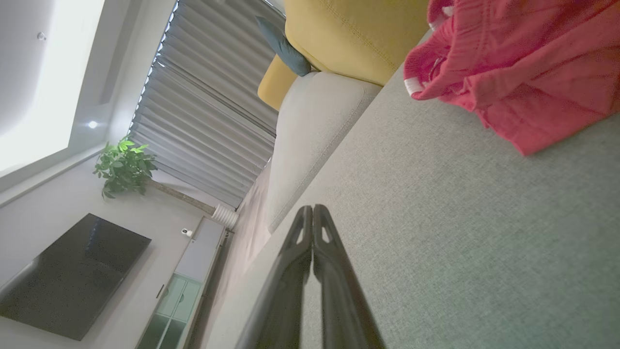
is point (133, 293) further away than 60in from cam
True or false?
true
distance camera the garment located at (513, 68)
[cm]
11.9cm
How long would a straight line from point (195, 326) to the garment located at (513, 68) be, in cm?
294.6cm
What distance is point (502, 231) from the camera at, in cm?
14.5cm
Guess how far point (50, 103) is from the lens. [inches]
87.3in
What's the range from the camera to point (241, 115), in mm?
3686mm
